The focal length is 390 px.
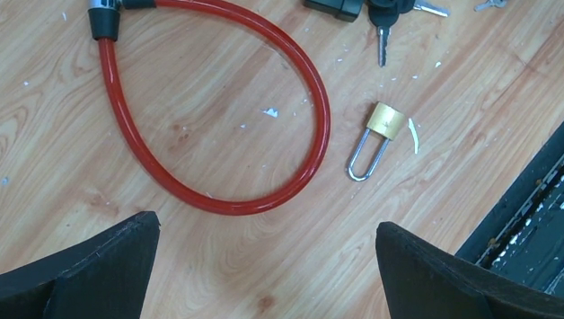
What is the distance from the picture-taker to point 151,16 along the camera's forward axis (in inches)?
13.06

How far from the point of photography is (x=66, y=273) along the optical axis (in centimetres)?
8.4

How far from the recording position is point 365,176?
14.26 inches

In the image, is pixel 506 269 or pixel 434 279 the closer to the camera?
pixel 434 279

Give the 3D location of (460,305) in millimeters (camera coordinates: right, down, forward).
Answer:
(38, 31, 83)

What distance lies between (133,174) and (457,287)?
0.297m

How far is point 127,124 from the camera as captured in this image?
0.318 meters

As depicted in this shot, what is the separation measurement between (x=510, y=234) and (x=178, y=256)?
1.080 ft

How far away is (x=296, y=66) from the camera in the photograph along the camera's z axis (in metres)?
0.348

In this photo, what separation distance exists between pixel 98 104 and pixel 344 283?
273mm

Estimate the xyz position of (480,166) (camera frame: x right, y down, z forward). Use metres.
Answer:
(0.193, 0.007, 0.385)

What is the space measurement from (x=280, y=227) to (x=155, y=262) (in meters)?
0.115

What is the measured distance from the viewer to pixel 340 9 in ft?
1.106

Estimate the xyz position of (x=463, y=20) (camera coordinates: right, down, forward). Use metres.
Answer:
(0.173, -0.132, 0.380)

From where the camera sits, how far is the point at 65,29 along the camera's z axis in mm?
320

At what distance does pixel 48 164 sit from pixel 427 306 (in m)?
0.323

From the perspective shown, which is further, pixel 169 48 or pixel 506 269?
pixel 506 269

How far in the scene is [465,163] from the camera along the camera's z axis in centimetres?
38.2

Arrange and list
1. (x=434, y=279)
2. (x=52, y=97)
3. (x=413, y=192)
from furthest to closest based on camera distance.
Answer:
(x=413, y=192), (x=52, y=97), (x=434, y=279)

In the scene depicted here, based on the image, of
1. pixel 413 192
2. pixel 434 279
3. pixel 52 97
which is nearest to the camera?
pixel 434 279

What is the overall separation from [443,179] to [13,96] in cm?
39.0

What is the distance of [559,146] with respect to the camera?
40.8 centimetres
